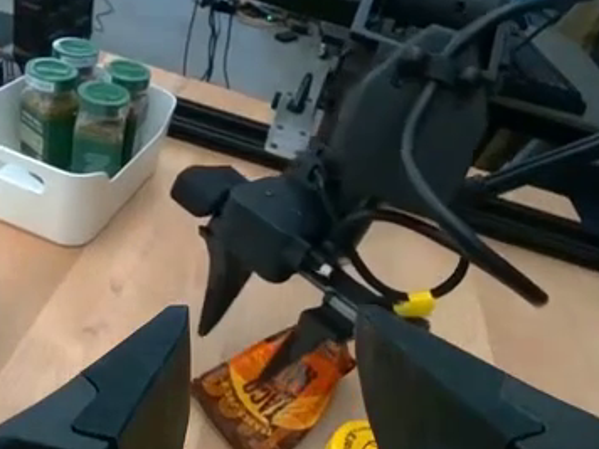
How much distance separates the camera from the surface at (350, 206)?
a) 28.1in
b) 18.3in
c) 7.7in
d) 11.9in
d
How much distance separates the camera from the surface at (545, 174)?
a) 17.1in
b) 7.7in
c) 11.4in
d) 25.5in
d
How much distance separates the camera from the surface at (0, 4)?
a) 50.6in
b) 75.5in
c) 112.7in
c
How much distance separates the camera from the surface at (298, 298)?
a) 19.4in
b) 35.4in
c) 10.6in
a
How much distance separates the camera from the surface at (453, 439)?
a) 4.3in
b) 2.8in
b
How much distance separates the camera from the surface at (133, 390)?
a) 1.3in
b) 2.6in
b
